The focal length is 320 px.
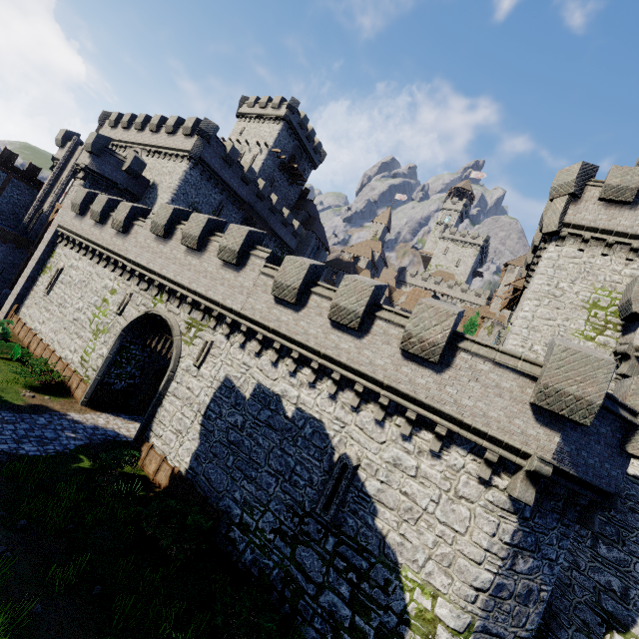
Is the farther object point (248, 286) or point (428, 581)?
point (248, 286)

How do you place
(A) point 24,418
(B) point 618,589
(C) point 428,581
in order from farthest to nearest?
(A) point 24,418 → (B) point 618,589 → (C) point 428,581

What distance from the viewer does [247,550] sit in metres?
11.9

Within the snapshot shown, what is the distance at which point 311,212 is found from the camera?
53.5 meters

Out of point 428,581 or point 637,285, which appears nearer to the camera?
point 428,581

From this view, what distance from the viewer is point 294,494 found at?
11.7m

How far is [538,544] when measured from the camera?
9453 millimetres

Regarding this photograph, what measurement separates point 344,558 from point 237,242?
13.3m

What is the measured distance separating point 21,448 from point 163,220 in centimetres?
1233

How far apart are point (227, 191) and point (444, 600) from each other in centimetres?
3710

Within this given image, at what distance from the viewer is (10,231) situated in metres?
28.2

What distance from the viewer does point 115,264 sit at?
66.5ft

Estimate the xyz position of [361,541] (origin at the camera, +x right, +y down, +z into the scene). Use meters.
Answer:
(1.38, 7.25, 10.42)

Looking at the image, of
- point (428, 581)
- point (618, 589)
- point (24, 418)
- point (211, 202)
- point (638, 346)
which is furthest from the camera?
point (211, 202)

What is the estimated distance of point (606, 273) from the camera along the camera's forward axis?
52.7ft

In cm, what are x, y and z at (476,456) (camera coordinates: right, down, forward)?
(483, 422, 982)

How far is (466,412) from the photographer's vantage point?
32.2 ft

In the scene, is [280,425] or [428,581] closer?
[428,581]

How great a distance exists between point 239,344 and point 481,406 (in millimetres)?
10085

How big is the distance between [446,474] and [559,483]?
2988mm

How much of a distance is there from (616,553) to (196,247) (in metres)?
21.6

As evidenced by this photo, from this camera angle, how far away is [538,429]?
9.05m

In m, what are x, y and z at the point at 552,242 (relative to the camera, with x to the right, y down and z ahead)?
(12.86, -4.27, 17.62)
